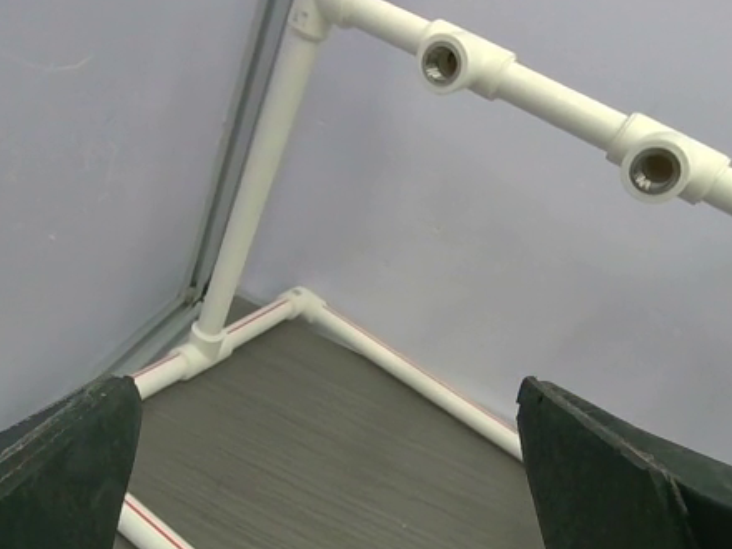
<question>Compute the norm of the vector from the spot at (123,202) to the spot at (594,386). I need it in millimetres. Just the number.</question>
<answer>563</answer>
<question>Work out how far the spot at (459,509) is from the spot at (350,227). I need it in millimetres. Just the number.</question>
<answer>340</answer>
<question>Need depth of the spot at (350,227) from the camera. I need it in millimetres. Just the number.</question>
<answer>775</answer>
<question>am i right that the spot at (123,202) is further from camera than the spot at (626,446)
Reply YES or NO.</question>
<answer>YES</answer>
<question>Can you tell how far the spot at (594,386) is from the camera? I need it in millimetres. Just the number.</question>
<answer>778</answer>
